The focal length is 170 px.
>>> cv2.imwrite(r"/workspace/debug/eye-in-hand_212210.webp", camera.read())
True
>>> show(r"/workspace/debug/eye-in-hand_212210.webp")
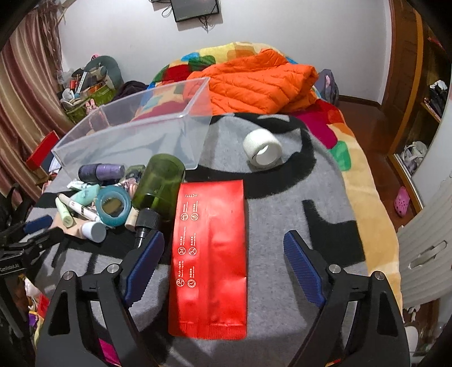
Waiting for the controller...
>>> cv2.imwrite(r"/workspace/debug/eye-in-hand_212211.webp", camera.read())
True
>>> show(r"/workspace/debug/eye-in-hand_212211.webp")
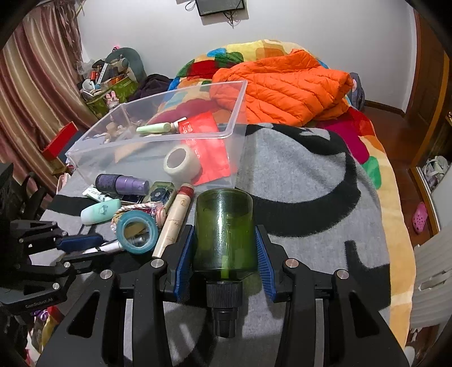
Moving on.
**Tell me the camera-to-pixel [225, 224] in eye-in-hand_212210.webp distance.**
I'd estimate 12.8 cm.

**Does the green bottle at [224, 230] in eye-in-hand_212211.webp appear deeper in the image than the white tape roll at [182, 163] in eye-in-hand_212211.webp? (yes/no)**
no

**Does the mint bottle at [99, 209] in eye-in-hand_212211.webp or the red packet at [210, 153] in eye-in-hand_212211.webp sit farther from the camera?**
The mint bottle, I'd say.

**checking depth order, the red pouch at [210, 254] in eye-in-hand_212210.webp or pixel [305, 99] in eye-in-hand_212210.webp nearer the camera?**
The red pouch at [210, 254] in eye-in-hand_212210.webp sits closer.

